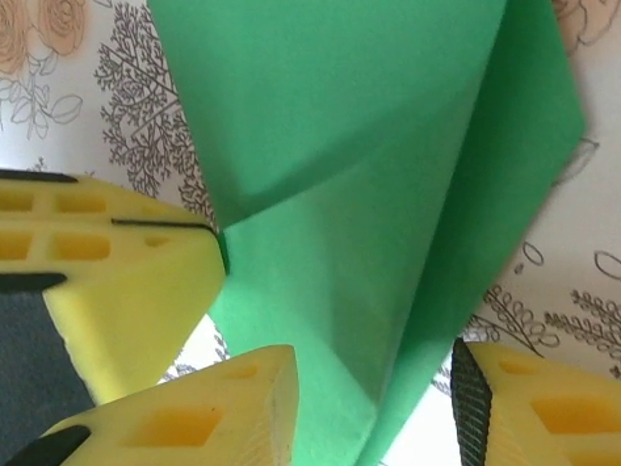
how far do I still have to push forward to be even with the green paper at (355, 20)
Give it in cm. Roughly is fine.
3 cm

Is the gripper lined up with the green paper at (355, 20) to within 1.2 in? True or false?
false

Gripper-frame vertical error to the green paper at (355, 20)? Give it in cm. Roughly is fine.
up: 6 cm

